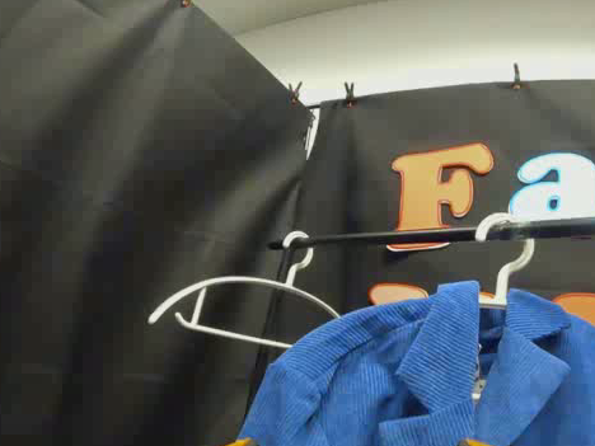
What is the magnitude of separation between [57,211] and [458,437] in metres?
0.73

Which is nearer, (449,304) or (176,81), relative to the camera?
(449,304)

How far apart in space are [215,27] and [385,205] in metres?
0.77

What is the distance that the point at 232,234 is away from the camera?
1.09m

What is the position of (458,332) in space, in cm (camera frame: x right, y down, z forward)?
(12.9, 10.1, 30.0)

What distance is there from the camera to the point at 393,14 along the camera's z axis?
96.73 inches

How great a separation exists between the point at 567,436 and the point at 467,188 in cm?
82.6

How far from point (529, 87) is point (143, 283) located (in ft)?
3.90

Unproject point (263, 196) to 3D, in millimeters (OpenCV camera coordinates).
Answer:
(-103, -92, 1225)

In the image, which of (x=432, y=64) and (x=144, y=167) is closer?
(x=144, y=167)

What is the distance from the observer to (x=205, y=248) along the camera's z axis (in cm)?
100.6

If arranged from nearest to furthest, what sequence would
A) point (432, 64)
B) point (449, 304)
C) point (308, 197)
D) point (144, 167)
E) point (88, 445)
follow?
point (449, 304) < point (88, 445) < point (144, 167) < point (308, 197) < point (432, 64)

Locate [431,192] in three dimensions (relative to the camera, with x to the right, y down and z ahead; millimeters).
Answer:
(355, -96, 1039)

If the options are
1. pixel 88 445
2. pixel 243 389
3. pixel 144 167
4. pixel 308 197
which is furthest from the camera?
pixel 308 197

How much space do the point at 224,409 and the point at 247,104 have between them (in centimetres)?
98.0

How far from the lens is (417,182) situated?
1081 mm

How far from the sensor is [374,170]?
119.9cm

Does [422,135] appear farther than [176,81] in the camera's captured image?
Yes

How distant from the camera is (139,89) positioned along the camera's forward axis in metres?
0.83

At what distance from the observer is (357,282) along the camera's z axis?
41.74 inches

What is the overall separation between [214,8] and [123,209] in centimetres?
277.1

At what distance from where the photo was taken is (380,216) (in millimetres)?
1112

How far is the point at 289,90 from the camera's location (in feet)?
4.49
